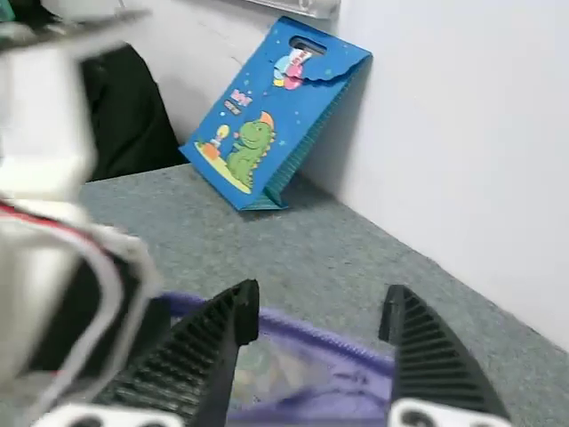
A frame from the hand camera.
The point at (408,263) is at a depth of 0.50 metres.
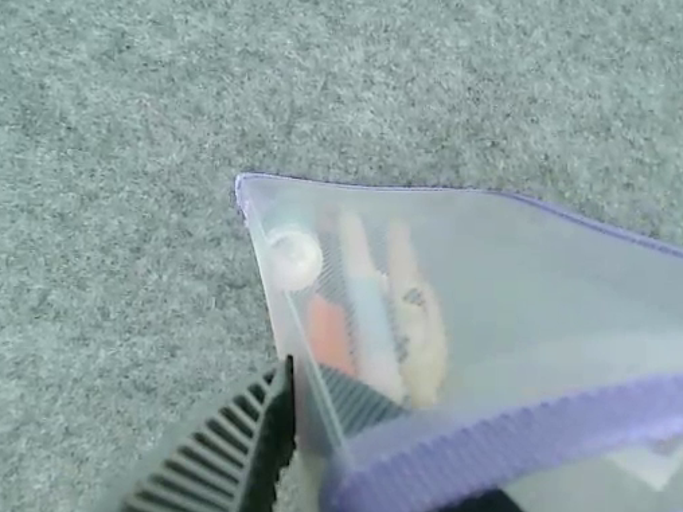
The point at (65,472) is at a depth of 0.24 metres.
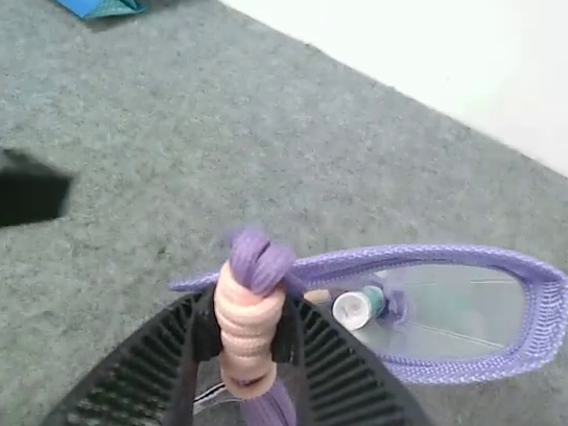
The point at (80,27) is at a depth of 0.53 metres.
